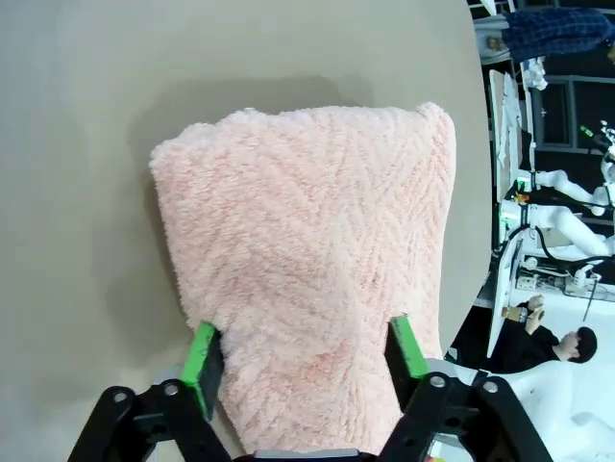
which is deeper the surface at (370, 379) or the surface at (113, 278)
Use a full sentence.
Between the surface at (113, 278) and the surface at (370, 379), the one that lies farther from the camera is the surface at (370, 379).
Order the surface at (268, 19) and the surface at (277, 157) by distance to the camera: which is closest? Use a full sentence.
Looking at the surface at (268, 19) and the surface at (277, 157), what sits nearer the lens is the surface at (277, 157).
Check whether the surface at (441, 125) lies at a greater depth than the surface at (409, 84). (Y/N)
N
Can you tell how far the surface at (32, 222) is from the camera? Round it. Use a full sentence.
In camera coordinates, the surface at (32, 222) has a depth of 0.09 m.
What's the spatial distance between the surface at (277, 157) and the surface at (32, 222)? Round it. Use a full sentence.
The distance of the surface at (277, 157) from the surface at (32, 222) is about 0.09 m.
